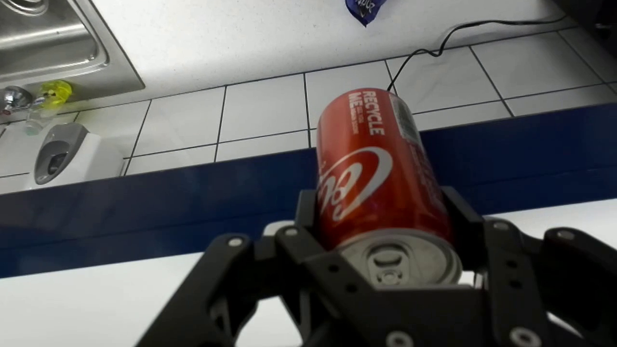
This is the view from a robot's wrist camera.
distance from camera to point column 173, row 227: 0.231 m
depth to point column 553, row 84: 0.708 m
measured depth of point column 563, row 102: 0.674 m
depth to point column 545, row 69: 0.740 m
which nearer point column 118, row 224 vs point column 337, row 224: point column 337, row 224
